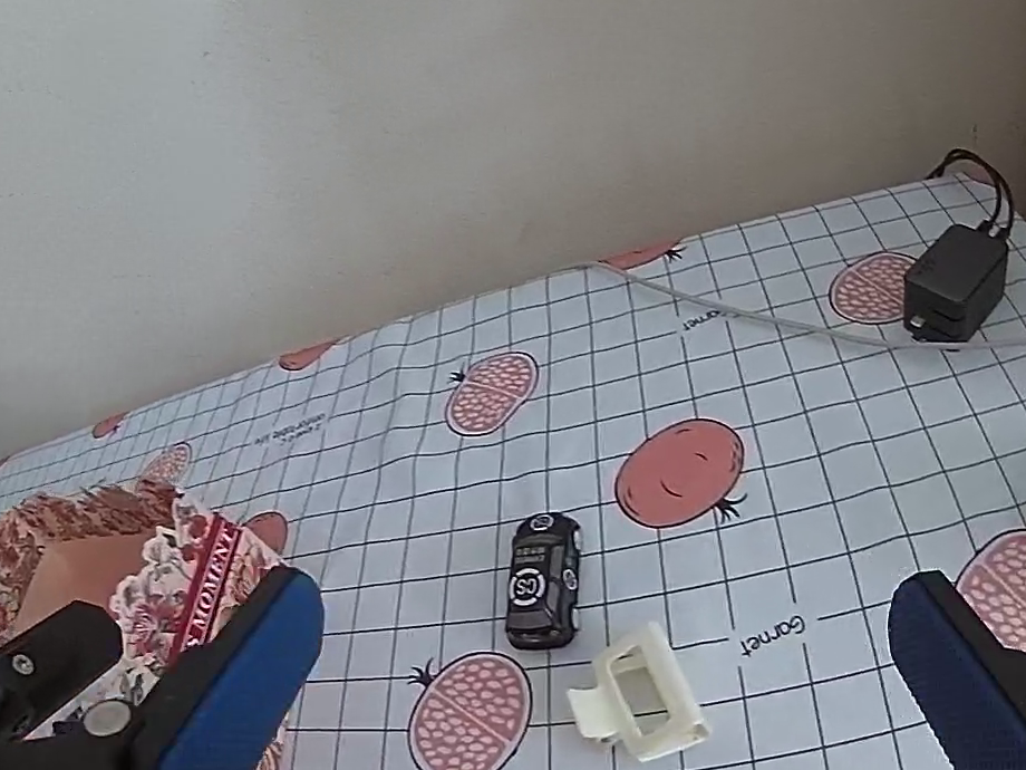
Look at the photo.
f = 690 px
the car seen at (x=547, y=544) physical width: 3.3 cm
closer: the black charger cube seen at (x=956, y=282) or the floral-edged cardboard box seen at (x=170, y=564): the floral-edged cardboard box
